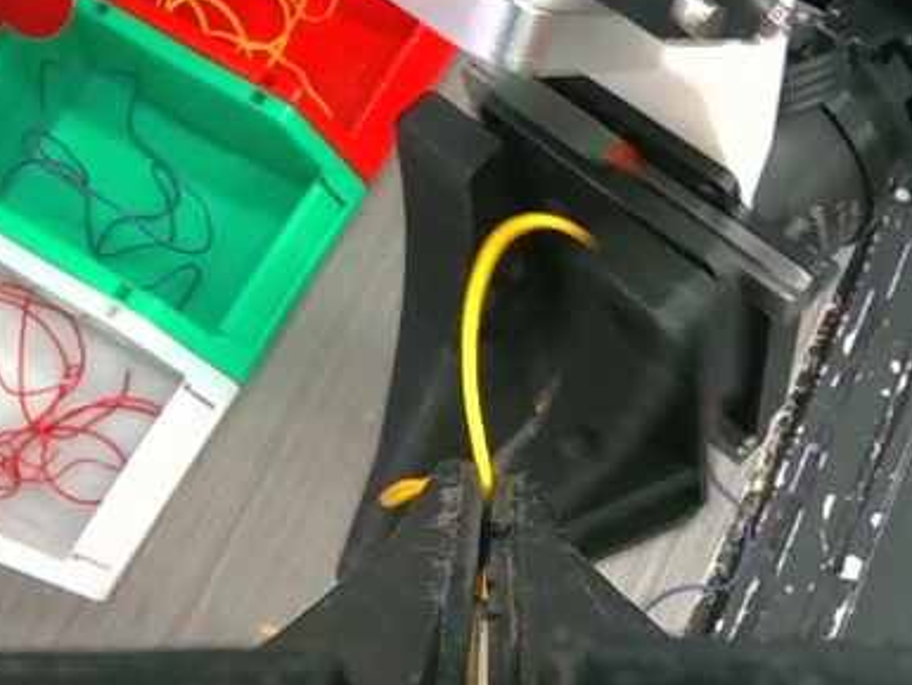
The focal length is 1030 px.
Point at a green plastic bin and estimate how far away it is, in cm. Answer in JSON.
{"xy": [100, 145], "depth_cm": 55.2}
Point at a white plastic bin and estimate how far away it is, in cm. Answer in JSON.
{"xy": [107, 491], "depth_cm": 51.2}
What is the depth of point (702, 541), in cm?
53.8
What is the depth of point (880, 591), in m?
0.537
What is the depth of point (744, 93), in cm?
16.8
